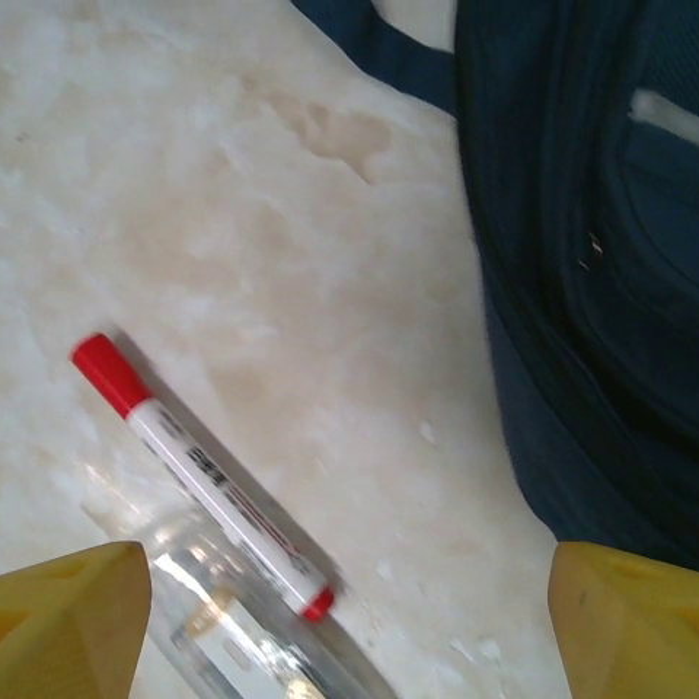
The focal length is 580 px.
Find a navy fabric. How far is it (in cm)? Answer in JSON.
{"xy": [415, 69], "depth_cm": 24.0}
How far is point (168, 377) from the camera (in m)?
0.242
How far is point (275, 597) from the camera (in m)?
0.211
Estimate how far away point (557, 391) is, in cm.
15.6
